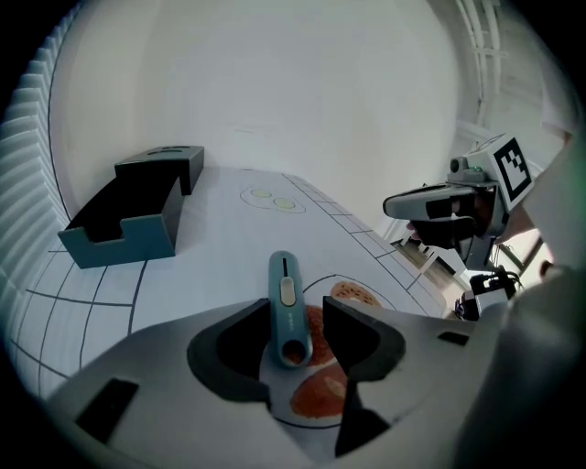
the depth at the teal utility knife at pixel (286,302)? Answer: 0.097 metres.
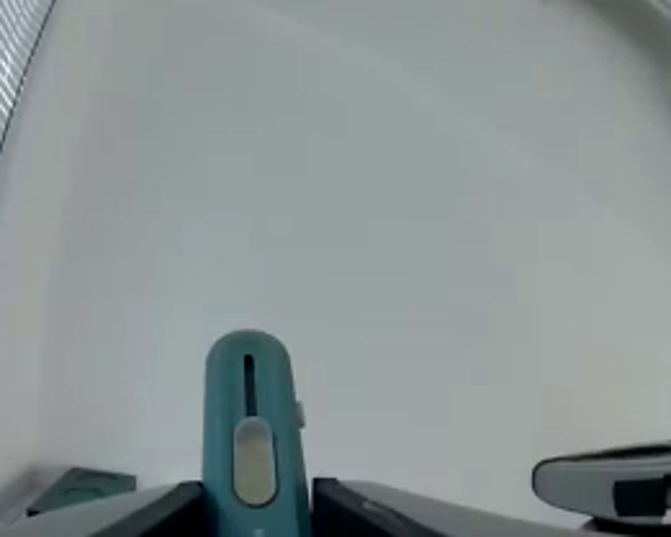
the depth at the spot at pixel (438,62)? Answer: 1.199 metres.
